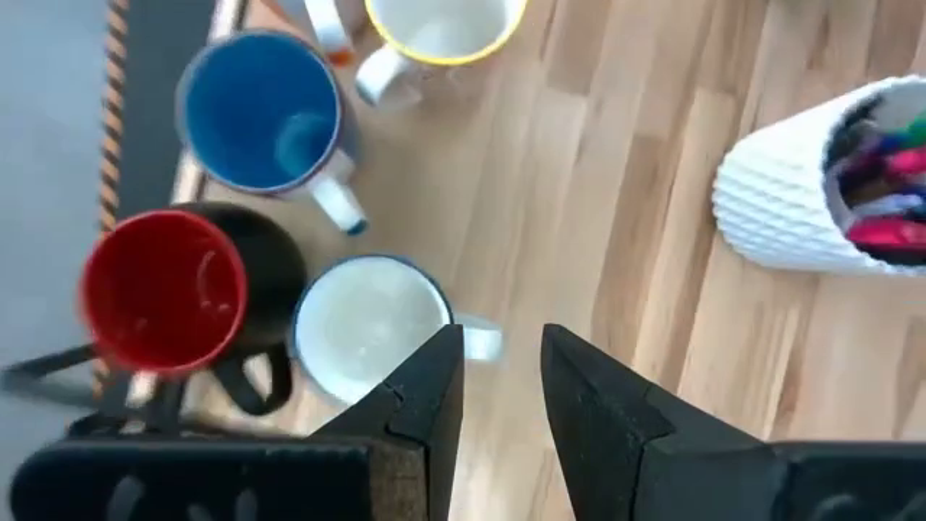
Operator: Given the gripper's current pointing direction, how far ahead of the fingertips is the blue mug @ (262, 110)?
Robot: ~22.6cm
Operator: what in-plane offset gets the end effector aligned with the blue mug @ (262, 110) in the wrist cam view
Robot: left 14.5cm; up 4.6cm
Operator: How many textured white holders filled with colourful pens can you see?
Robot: Just one
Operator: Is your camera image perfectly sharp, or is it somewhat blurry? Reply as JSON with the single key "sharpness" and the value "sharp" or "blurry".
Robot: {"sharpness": "blurry"}
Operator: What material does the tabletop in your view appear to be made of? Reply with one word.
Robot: Wood
